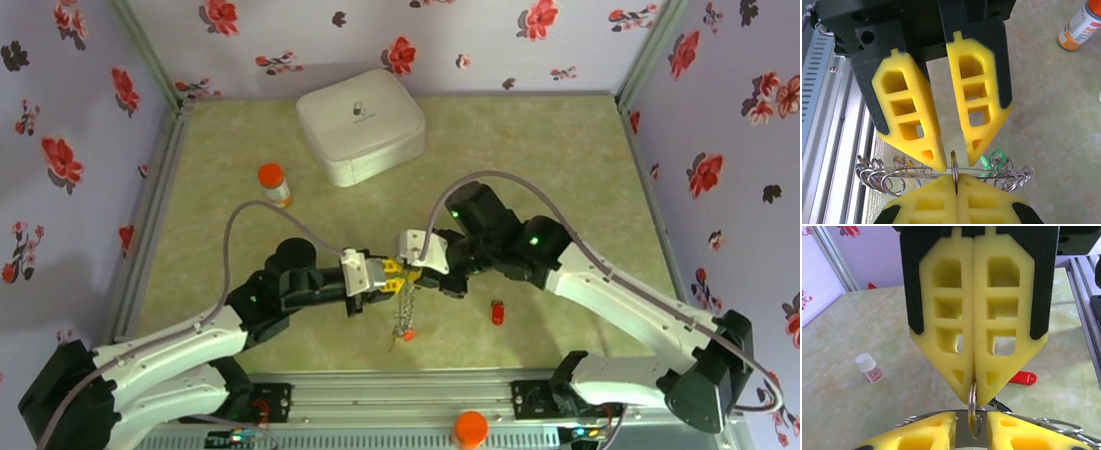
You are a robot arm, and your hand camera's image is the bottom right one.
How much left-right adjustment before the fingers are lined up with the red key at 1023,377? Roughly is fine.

8 cm right

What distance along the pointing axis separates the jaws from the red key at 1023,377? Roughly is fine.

roughly 20 cm

